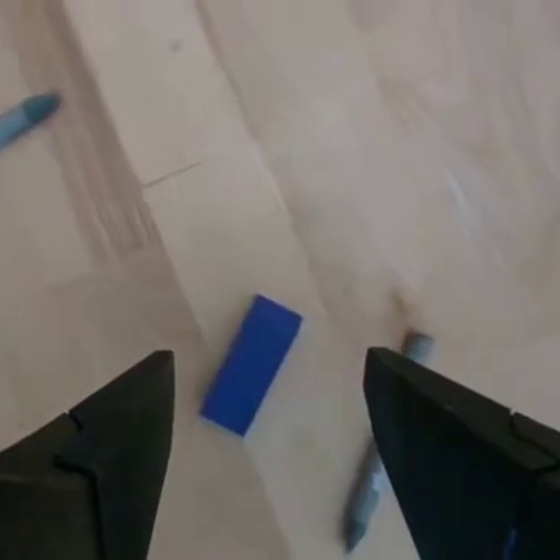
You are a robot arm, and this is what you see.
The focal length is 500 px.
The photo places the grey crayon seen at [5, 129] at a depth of 184 mm.
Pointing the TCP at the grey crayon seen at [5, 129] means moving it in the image up.
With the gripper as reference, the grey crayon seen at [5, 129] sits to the left.
